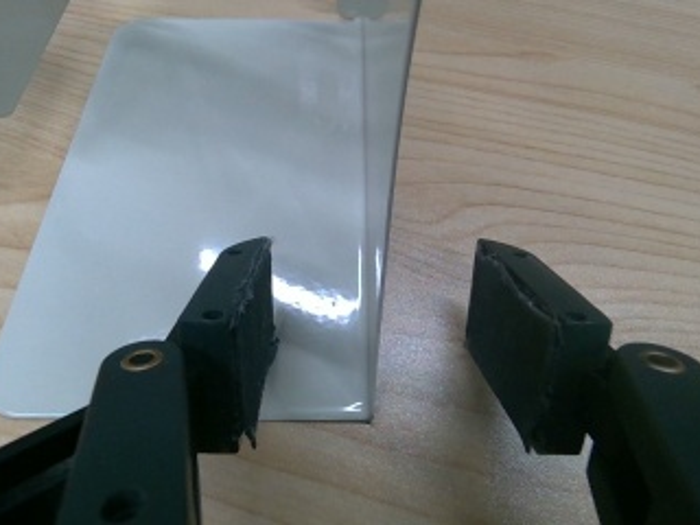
Seen from the camera, pixel (359, 121) lies at a depth of 14.4 centimeters.
Measured from the camera, pixel (322, 211) is 12.7 centimeters away.
The estimated depth of pixel (215, 49) from the camera is 16.0 centimeters.
